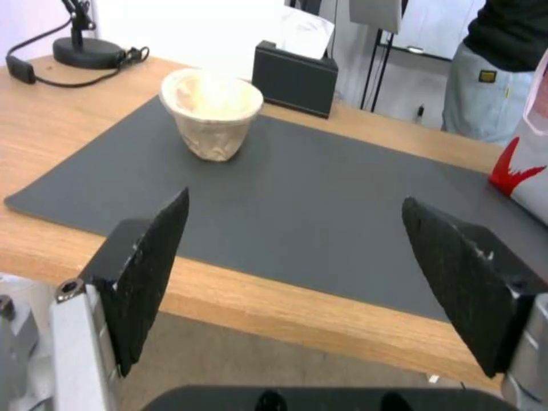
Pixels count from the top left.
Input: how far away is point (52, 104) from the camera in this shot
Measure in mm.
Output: 444 millimeters, roughly.
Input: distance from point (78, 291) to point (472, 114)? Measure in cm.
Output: Just about 132.1 centimeters.
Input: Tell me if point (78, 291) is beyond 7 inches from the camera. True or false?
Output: false
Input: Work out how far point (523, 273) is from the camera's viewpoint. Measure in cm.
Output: Roughly 8.1 centimeters.
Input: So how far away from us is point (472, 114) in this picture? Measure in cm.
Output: Around 106.3 centimeters.
